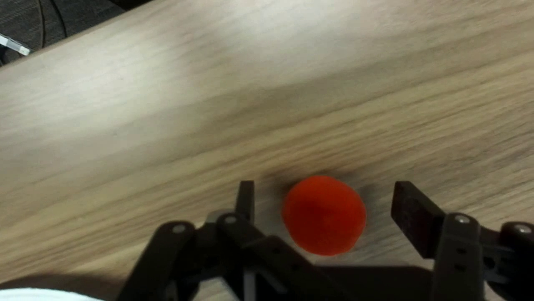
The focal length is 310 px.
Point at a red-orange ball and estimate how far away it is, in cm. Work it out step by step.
Location: (324, 215)
Endpoints: (288, 192), (357, 239)
Apparent size = √((357 − 288)² + (239 − 192)²) = 83 px
Real size ≈ 4.3 cm
Distance from the camera = focal length × real size ÷ apparent size = 310 × 4.3 ÷ 83 = 16.1 cm
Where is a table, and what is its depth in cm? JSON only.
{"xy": [166, 125], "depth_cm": 17.9}
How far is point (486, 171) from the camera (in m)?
0.192
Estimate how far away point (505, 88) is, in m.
0.182
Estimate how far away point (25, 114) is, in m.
0.175
